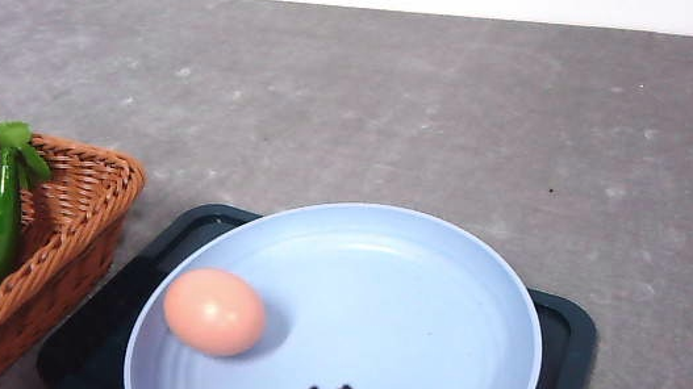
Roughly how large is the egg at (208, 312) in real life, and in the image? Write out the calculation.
Actual span: about 5.0 cm
Edge pixels: (165, 312), (264, 312)
Apparent span = 264 - 165 = 99 px
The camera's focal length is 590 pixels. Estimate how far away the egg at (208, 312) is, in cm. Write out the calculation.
Depth = focal length * actual span / apparent span = 590 * 5.0 / 99 = 29.8 cm
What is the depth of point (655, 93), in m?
0.489
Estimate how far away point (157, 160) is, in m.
0.474
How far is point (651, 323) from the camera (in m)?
0.317
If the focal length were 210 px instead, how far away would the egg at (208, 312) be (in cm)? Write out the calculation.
Depth = focal length * actual span / apparent span = 210 * 5.0 / 99 = 10.6 cm
